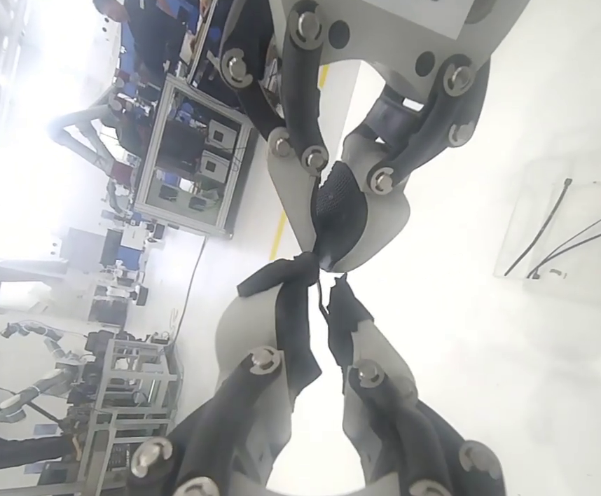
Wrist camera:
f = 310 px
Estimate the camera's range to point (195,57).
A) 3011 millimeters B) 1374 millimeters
A
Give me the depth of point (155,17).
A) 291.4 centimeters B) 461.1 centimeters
A
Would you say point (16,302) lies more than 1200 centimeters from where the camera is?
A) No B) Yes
A
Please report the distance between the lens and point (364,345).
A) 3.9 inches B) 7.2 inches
A
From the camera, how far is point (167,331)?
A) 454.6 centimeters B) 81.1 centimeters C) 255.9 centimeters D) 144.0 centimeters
A
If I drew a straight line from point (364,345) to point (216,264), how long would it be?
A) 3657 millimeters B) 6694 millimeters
A
